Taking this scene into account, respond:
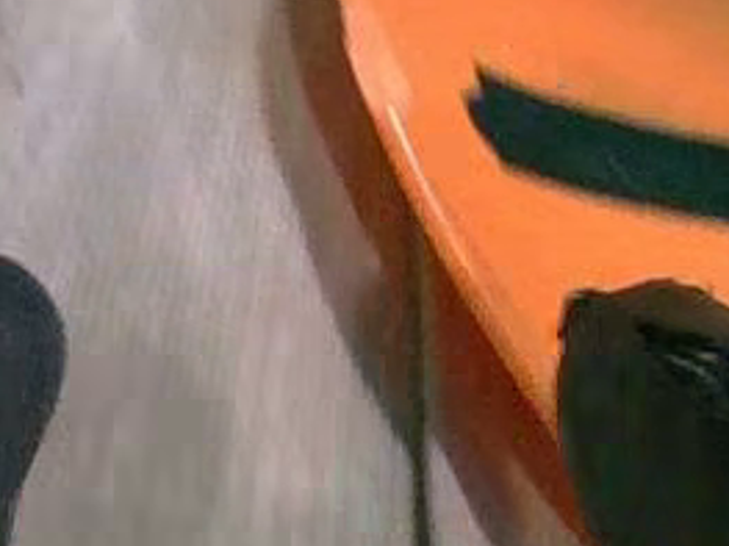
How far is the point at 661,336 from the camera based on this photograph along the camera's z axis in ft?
0.290

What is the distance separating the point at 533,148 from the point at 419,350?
0.143ft

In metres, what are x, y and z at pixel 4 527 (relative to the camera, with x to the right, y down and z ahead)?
(-0.030, 0.021, 0.091)

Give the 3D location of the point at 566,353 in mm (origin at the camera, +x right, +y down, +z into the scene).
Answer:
(19, 8, 110)

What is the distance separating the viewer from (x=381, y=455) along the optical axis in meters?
0.128

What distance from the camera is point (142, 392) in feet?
0.388

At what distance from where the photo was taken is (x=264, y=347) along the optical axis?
0.421 ft

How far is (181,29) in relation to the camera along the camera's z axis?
147 mm

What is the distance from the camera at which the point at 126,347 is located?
0.120 metres

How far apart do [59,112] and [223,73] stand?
0.025 m

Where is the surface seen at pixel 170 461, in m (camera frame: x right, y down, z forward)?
(-0.020, 0.019, 0.115)

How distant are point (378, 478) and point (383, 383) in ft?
0.040

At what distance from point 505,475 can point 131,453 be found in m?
0.045

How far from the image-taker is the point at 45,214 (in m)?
0.124

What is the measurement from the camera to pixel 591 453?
0.334 feet

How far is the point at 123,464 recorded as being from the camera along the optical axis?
0.113m
